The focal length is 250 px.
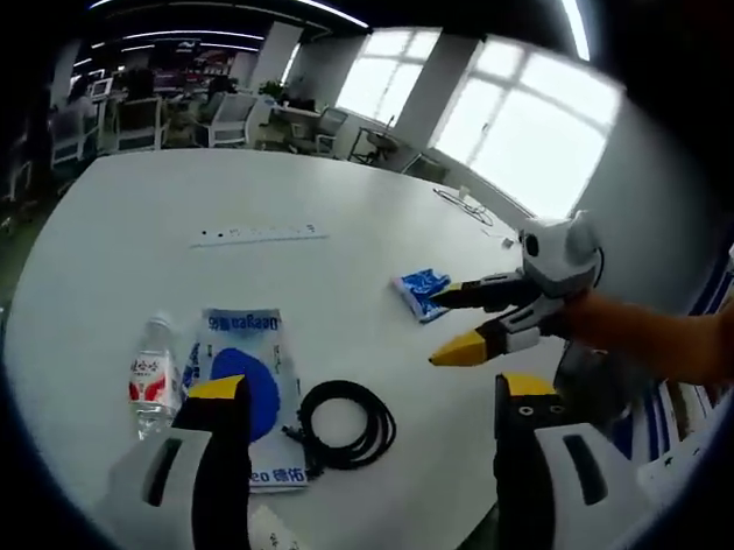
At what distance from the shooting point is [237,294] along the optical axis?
31.5cm

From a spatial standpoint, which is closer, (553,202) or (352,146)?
(553,202)

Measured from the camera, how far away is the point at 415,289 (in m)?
0.432

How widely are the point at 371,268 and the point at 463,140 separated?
99.60 inches

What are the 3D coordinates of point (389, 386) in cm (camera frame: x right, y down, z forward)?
(2.9, 14.7, 30.1)

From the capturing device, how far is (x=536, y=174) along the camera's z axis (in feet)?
5.777

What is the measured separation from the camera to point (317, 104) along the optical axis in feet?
10.035

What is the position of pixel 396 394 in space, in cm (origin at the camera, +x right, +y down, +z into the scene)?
(3.8, 15.7, 29.5)

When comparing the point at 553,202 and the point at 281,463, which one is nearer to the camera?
the point at 281,463

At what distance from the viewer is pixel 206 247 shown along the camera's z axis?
13.87 inches

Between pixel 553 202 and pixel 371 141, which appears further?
pixel 371 141

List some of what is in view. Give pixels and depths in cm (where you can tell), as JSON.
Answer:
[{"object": "blue tissue pack", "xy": [421, 289]}, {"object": "white table", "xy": [169, 192], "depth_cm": 41.2}, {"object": "small water bottle", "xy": [152, 376]}, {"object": "long white power strip", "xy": [259, 233], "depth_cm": 43.7}, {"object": "coiled black cable", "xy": [346, 423]}]

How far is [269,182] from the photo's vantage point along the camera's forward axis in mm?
624

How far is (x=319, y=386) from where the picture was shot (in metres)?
0.260

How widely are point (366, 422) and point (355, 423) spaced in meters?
0.013

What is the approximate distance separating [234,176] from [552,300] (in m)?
0.742

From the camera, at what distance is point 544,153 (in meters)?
1.636

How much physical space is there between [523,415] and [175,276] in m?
0.408
